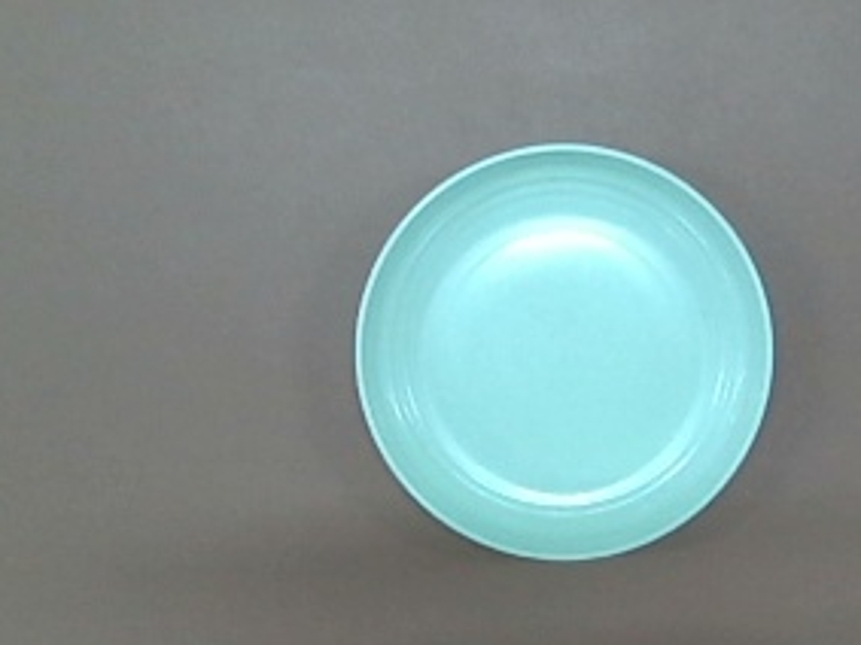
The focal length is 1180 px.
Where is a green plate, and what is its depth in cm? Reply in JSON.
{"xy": [567, 327], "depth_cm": 57.9}
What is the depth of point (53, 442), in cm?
58.9
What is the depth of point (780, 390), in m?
0.590
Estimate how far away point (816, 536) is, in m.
0.603
